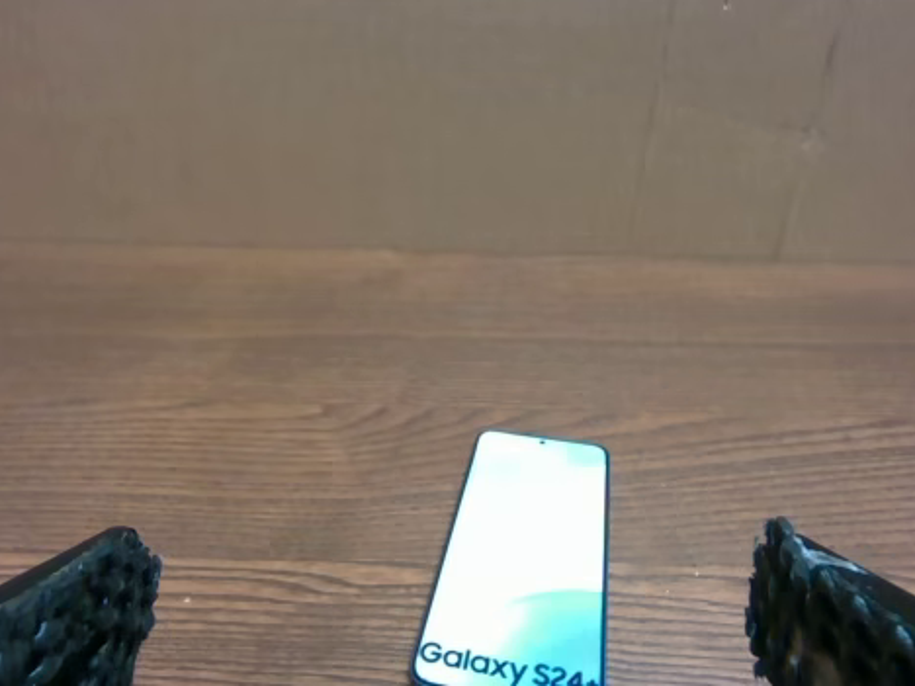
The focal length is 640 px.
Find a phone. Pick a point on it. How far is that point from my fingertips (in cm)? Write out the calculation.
Where the fingertips would meet: pixel (452, 560), depth: about 9.5 cm
Phone: pixel (511, 634), depth: about 25.8 cm
Forward = object depth - fingertip depth = 25.8 - 9.5 = 16.3 cm
Right of the fingertips: about 2.2 cm
Down from the fingertips: about 8.8 cm
Straight-line distance = sqrt(forward^2 + right^2 + down^2) = sqrt(16.3^2 + 2.2^2 + 8.8^2) = 18.7 cm
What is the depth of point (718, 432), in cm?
38.7
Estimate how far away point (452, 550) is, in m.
0.296
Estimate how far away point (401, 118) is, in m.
0.564
